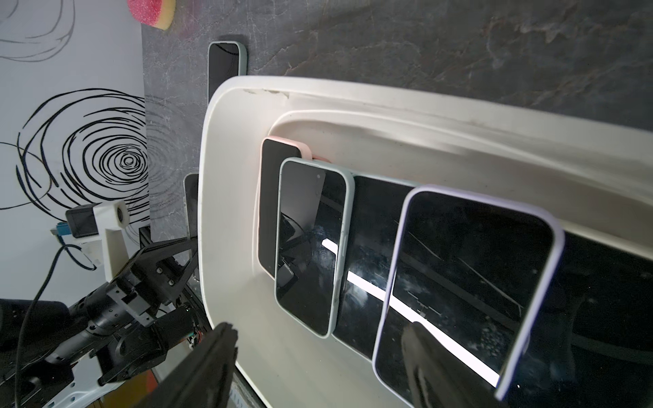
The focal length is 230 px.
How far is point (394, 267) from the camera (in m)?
0.159
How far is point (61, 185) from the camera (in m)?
0.492
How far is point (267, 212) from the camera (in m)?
0.257
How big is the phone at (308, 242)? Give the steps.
True size ≈ 14.8 cm
Endpoints: (299, 321), (319, 161)
Size in the image = √((319 - 299)² + (321 - 161)²) = 161 px
